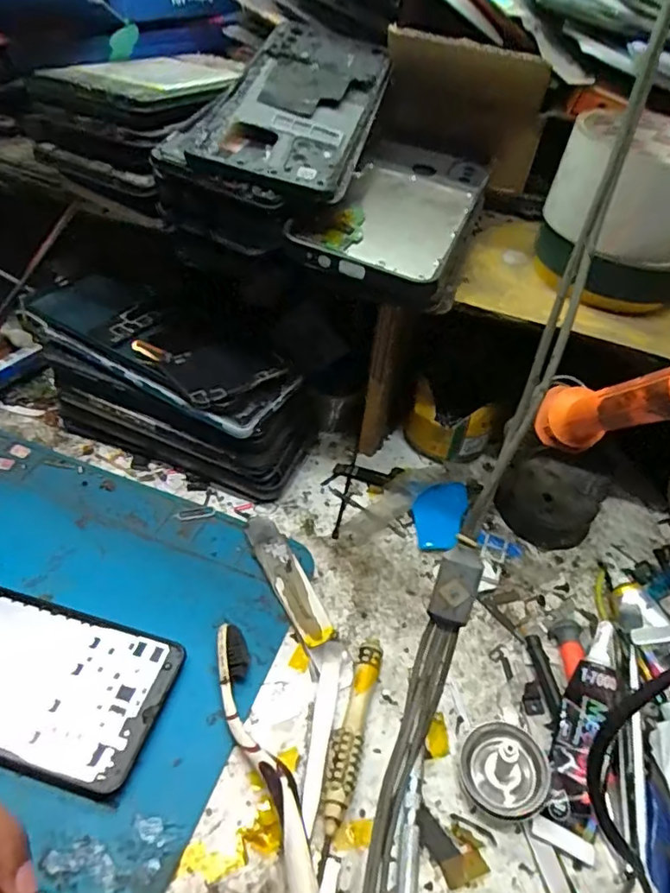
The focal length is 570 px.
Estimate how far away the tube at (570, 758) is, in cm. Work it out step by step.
Edge pixels: (603, 621), (567, 854)
Real span parallel to the image plane ~ 11.8 cm
Span in the image = sqrt((603 - 567)**2 + (854 - 621)**2) = 236 px
Depth = focal length * real span / span in the image = 570 * 11.8 / 236 = 28.5 cm
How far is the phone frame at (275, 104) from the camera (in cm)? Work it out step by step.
Edge pixels: (164, 140), (338, 202)
Real span parallel to the image plane ~ 9.8 cm
Span in the image = sqrt((338 - 164)**2 + (202 - 140)**2) = 185 px
Depth = focal length * real span / span in the image = 570 * 9.8 / 185 = 30.2 cm
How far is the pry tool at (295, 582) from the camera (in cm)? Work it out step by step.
Edge pixels: (252, 516), (323, 644)
Real span parallel to the image plane ~ 8.8 cm
Span in the image = sqrt((323 - 252)**2 + (644 - 516)**2) = 146 px
Depth = focal length * real span / span in the image = 570 * 8.8 / 146 = 34.4 cm
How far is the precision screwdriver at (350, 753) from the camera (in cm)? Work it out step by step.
Edge pixels: (372, 642), (321, 892)
Real span parallel to the image plane ~ 12.4 cm
Span in the image = sqrt((372 - 321)**2 + (892 - 642)**2) = 255 px
Depth = focal length * real span / span in the image = 570 * 12.4 / 255 = 27.7 cm
